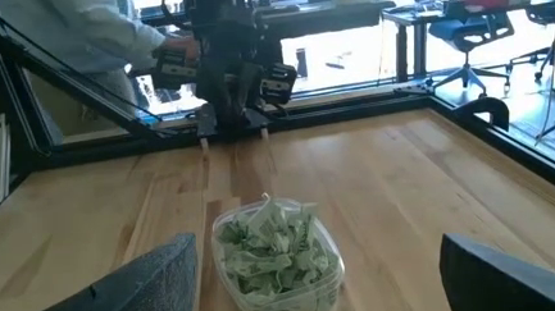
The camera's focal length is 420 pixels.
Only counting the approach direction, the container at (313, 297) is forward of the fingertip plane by 7 inches.
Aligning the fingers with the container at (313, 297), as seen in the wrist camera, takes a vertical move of 5 inches down.
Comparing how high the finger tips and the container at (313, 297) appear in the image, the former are higher.
